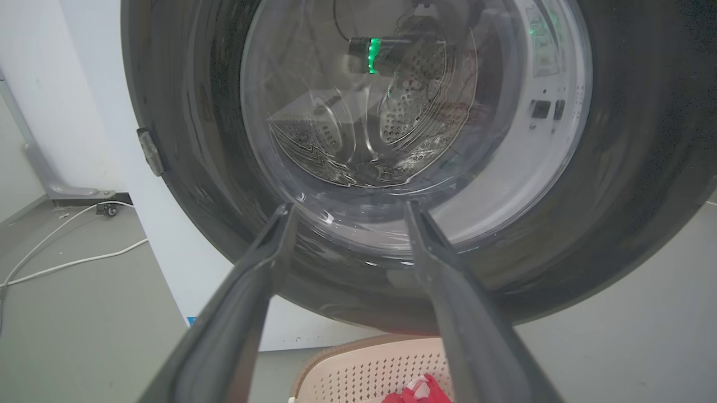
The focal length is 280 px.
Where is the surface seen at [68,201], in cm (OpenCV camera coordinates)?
(-100.0, 2.7, 91.9)

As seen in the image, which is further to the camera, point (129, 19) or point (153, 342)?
point (153, 342)

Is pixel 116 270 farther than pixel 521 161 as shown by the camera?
Yes

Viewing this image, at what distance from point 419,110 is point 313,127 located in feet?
0.47

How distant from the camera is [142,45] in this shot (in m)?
0.22

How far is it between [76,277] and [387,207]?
2.818 ft

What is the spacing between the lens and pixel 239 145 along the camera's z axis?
311 millimetres

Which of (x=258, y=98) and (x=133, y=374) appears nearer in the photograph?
(x=258, y=98)

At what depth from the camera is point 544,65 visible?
1.025 feet

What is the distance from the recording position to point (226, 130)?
11.61 inches

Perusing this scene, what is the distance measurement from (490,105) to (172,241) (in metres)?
0.45

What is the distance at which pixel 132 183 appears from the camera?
318 millimetres

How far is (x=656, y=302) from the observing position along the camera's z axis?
0.66 m

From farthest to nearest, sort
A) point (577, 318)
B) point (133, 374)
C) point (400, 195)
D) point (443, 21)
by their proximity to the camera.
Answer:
point (577, 318), point (133, 374), point (400, 195), point (443, 21)

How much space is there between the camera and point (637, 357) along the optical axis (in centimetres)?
54.5

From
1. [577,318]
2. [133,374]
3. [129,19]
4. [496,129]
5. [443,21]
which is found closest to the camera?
[129,19]

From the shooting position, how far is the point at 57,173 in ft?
2.90

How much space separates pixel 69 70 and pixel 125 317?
700 millimetres

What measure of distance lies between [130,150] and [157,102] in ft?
0.30

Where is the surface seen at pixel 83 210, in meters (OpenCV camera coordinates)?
(-0.948, 0.056, 0.926)

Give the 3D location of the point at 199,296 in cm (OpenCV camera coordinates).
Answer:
(-24.3, 16.0, 42.4)

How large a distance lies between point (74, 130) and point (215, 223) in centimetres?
90.2

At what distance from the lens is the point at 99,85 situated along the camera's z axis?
26.1 cm
